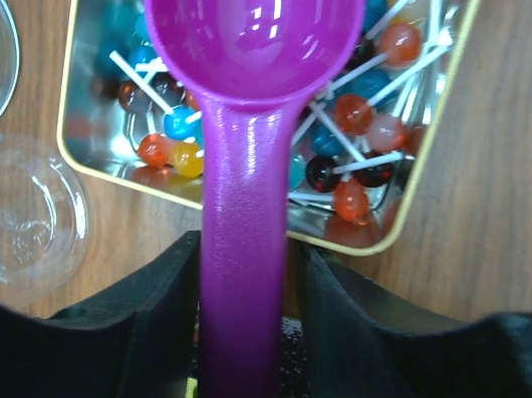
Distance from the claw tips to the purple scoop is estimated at 0.075m.
